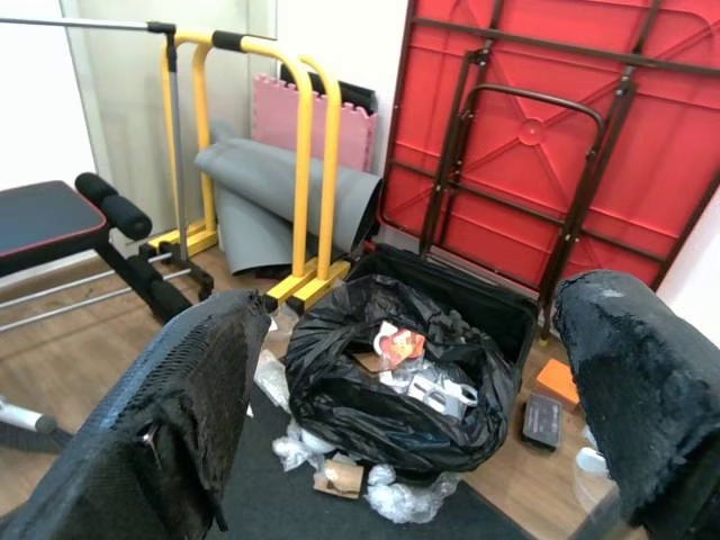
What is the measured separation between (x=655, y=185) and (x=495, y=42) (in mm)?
534

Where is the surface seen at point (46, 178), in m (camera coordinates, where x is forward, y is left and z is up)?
(1.331, 0.915, 0.255)

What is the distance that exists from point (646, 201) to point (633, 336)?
1242 mm

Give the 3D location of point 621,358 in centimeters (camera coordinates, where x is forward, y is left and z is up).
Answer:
(7.6, -4.3, -1.5)

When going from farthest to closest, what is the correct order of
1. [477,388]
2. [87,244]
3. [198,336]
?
1. [477,388]
2. [87,244]
3. [198,336]

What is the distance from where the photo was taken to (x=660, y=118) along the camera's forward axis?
3.414 feet

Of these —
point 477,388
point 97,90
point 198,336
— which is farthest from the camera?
point 97,90

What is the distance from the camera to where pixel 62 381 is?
1.164 metres

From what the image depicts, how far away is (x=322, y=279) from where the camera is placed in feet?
5.093

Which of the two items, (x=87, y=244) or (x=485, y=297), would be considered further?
(x=485, y=297)

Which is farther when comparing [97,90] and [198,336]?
[97,90]

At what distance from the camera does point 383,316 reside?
1228 millimetres

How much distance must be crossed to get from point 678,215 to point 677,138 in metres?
0.179

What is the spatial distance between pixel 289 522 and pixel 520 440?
0.596 m

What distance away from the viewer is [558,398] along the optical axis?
1258mm

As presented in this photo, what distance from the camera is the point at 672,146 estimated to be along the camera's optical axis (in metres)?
1.046

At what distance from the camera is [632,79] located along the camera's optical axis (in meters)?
1.041

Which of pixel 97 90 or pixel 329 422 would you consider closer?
pixel 329 422

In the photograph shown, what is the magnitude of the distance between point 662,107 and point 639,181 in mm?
172

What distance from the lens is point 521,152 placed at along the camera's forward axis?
1.251 meters

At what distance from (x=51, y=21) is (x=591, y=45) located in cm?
125.1

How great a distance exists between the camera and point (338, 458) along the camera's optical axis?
1040mm

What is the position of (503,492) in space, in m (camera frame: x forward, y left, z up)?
(1.031, -0.322, -0.510)
